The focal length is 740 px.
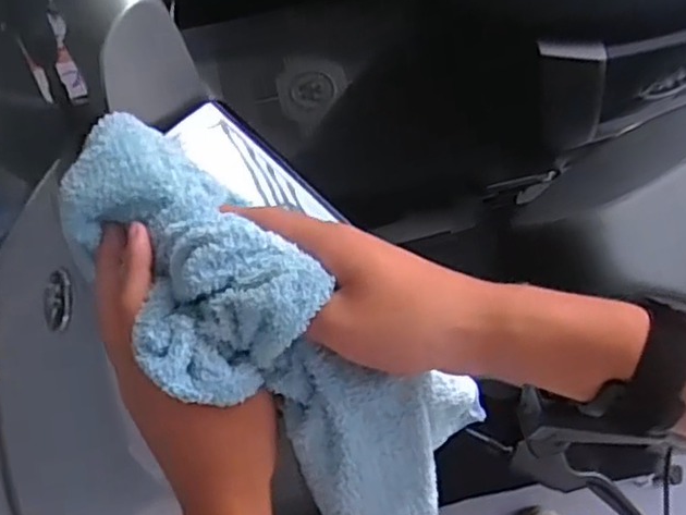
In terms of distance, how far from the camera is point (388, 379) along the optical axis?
0.355 meters

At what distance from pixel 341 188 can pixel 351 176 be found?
0.027m

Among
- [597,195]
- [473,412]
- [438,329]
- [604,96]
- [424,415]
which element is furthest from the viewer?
[604,96]

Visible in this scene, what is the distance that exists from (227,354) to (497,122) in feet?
3.325

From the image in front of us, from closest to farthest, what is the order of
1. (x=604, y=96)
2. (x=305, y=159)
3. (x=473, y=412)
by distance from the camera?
(x=473, y=412)
(x=604, y=96)
(x=305, y=159)

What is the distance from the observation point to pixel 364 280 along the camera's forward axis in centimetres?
33.0

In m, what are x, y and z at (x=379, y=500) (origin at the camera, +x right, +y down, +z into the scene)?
(0.019, 0.125, 0.377)

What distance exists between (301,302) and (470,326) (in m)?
0.075

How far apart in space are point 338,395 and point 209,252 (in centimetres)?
9.0

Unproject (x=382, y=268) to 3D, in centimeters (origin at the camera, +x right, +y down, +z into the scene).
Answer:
(1.8, 0.5, 33.1)

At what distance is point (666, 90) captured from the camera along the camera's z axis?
1111 mm

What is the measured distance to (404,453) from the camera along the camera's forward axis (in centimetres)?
37.8

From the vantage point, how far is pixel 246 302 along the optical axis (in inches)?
12.51

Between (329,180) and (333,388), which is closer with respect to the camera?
(333,388)

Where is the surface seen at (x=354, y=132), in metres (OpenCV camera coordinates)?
(0.020, -0.217, 1.291)

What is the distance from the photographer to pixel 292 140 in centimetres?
127.6

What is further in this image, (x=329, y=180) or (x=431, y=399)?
(x=329, y=180)

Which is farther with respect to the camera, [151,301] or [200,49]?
[200,49]

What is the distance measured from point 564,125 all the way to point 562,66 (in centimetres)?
13.4

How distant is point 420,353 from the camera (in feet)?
1.090

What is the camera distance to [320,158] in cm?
128.5

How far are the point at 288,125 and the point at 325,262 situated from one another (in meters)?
0.969

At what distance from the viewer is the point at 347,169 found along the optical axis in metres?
1.291
